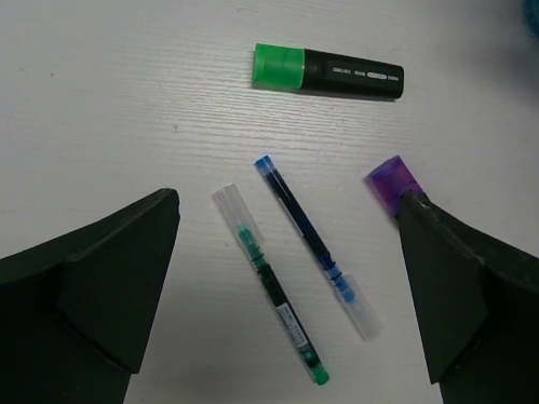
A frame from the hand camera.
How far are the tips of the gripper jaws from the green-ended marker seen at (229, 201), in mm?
130
